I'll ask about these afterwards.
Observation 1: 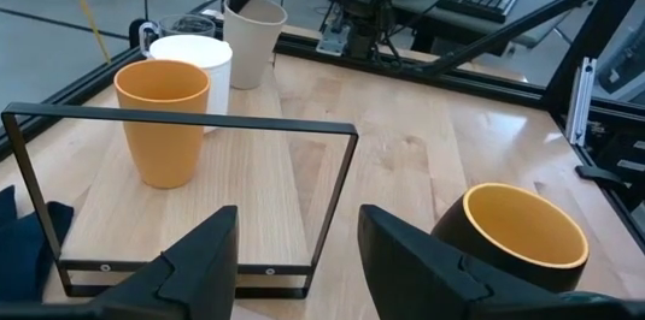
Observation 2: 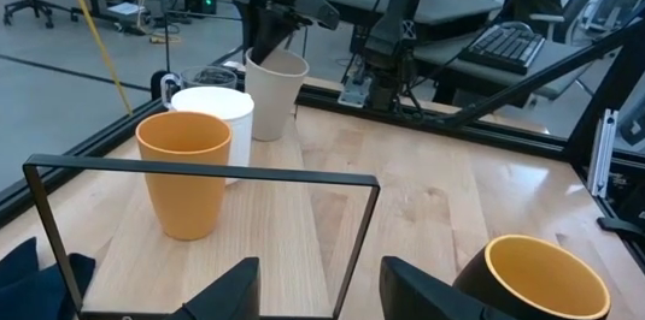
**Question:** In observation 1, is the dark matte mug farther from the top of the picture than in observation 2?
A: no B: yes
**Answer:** A

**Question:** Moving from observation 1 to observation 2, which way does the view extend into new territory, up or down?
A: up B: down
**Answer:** A

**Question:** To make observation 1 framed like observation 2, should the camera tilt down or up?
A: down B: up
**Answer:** B

